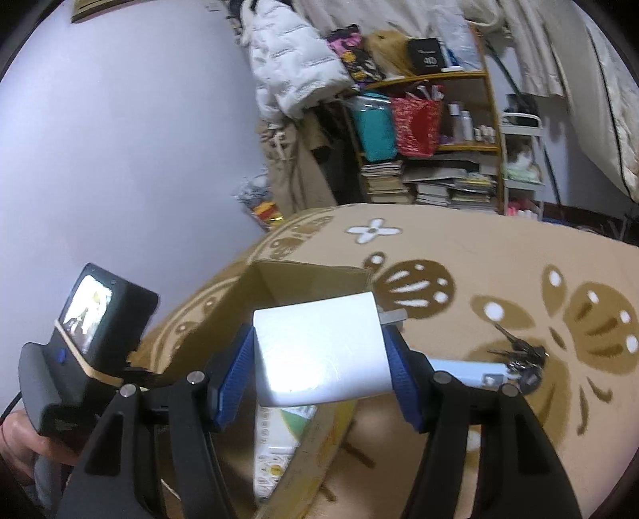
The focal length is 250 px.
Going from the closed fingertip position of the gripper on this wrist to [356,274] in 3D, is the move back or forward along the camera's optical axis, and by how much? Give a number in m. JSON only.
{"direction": "forward", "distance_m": 0.105}

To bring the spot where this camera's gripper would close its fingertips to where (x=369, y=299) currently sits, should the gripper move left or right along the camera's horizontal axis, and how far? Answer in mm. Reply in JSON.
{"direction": "right", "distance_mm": 24}

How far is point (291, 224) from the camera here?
0.667 metres

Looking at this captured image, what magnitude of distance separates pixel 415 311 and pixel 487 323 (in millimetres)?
98

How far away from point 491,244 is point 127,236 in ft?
4.425

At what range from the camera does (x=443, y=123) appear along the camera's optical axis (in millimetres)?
866

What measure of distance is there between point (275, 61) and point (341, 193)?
79.0cm

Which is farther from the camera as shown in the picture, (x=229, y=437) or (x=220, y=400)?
(x=229, y=437)

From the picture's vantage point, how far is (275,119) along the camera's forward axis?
39.15 inches

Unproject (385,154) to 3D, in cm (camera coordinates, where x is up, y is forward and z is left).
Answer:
(50.9, 102.8, -31.1)

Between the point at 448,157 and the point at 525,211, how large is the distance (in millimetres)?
461

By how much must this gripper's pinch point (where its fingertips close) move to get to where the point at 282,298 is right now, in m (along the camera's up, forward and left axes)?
(-0.007, 0.188, 0.047)

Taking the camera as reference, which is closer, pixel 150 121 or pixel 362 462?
pixel 362 462

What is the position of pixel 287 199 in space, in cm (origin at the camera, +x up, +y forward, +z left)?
(34.1, 125.3, 15.7)

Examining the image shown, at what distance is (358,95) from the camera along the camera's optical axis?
91.3cm

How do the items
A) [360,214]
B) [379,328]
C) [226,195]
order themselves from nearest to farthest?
[379,328] < [360,214] < [226,195]

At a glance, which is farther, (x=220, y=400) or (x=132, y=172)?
(x=132, y=172)

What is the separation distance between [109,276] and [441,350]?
1.026 feet

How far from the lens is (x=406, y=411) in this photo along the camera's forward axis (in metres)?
0.068

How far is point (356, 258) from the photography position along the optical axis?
16.45 inches

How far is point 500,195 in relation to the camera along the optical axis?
844 mm

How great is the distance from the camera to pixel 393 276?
35.6cm

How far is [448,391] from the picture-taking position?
0.061 meters

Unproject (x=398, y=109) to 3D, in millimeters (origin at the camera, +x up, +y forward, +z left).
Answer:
(627, 815, -325)

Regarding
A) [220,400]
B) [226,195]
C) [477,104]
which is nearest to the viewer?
[220,400]

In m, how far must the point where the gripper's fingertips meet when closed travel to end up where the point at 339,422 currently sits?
0.113

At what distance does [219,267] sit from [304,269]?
3.920ft
